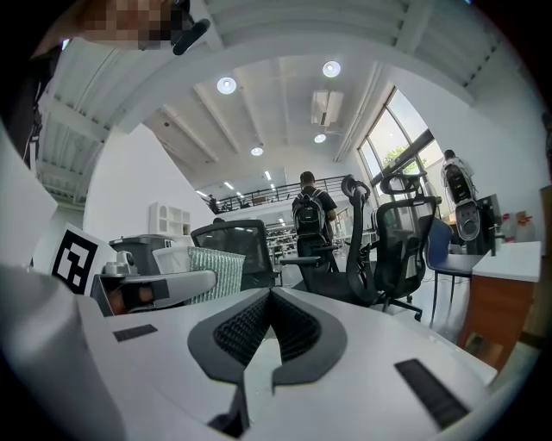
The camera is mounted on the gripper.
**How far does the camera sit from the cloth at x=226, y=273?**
0.17 meters.

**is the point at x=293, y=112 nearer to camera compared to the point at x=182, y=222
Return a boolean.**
False

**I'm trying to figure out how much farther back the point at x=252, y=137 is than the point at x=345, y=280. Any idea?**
4.33 meters.

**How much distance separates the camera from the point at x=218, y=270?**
0.16 meters.

